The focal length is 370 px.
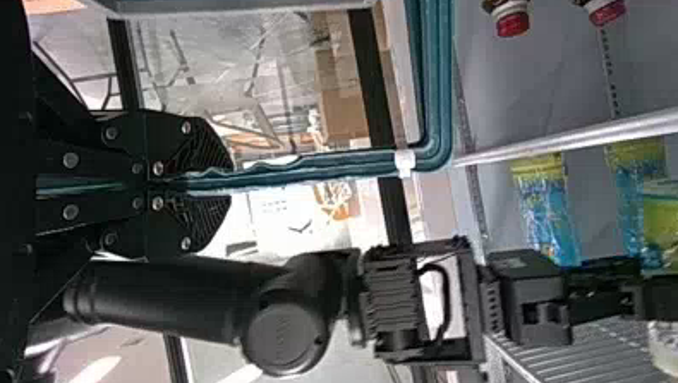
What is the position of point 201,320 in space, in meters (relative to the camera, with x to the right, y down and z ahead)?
(-0.120, 0.113, 0.328)

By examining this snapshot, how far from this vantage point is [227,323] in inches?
12.61

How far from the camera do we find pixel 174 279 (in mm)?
342

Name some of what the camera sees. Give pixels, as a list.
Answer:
- teal handle (326, 169)

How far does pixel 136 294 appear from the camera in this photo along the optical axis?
0.34 m

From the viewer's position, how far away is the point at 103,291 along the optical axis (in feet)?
1.15

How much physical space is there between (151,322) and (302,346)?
0.519ft

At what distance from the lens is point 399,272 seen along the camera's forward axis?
297 mm

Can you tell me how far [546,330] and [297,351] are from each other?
18.4cm

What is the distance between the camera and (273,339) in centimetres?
28.0

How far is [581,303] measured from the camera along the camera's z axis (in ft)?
0.88

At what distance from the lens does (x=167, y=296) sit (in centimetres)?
33.9

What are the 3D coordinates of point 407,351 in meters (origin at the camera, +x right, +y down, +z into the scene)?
(0.056, 0.130, 0.302)
